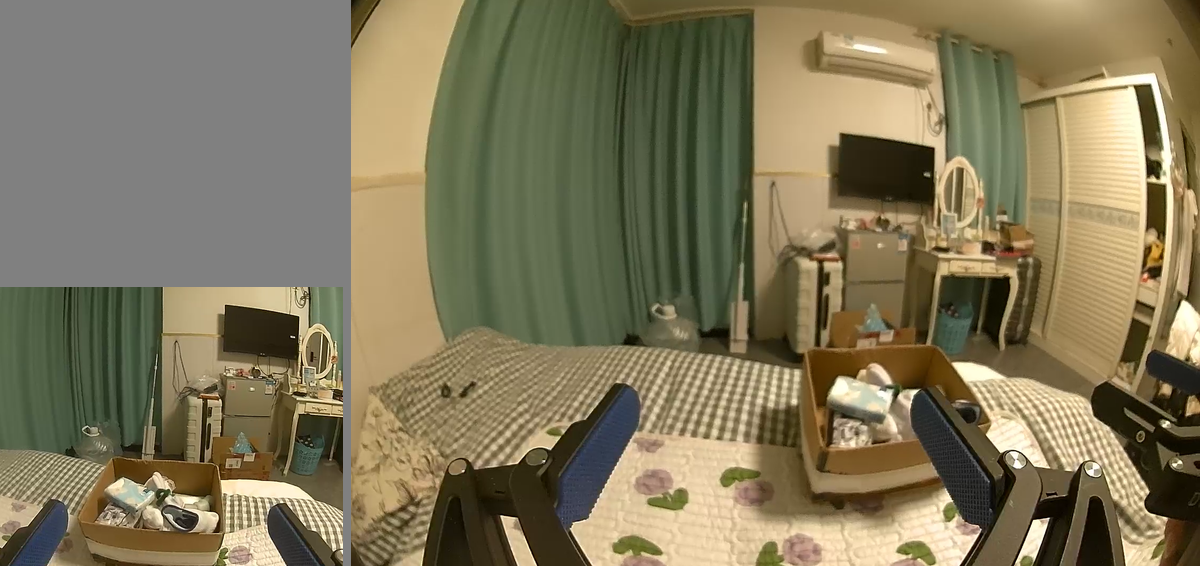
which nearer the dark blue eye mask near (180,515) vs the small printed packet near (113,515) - The dark blue eye mask
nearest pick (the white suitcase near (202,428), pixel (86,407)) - The white suitcase near (202,428)
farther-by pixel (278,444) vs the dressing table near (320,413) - 0.42 m
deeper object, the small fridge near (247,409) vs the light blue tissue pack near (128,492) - The small fridge
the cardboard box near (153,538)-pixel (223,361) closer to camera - The cardboard box near (153,538)
